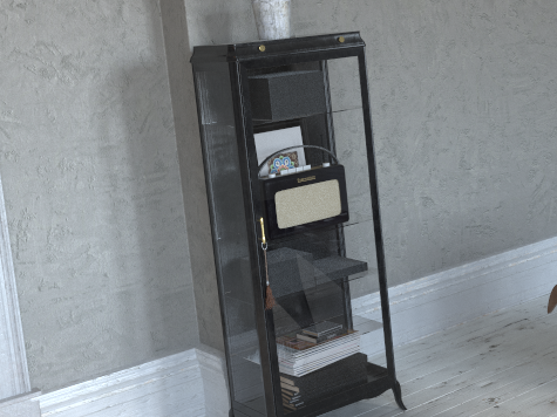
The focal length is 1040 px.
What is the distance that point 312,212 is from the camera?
12.2 ft

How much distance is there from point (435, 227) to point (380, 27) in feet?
3.24

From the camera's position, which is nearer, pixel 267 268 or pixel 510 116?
pixel 267 268

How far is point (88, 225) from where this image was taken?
395 cm

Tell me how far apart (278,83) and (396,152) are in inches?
48.7

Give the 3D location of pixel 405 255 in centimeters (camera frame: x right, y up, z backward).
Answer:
(58, -22, -478)

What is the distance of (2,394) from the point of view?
3.83 metres

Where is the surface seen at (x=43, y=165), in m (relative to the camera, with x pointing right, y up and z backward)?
(-0.82, 0.16, -3.84)

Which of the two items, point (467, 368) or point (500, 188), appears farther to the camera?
point (500, 188)

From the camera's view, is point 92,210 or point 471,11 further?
point 471,11

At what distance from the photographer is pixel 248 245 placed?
3637 millimetres

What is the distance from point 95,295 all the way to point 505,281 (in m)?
2.12

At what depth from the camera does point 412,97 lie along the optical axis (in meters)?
4.71

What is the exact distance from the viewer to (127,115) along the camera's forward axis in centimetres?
398

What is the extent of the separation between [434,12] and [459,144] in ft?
2.11

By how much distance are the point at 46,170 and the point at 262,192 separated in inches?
31.7

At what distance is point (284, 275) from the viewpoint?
145 inches

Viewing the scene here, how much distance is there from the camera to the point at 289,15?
3.70m

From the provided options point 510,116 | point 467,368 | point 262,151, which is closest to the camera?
point 262,151

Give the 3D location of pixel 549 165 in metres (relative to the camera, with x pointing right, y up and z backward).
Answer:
(1.39, 0.22, -5.24)

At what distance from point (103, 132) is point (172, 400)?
108cm

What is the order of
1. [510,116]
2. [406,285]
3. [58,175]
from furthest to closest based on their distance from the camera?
[510,116]
[406,285]
[58,175]

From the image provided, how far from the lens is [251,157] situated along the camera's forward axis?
11.7 feet
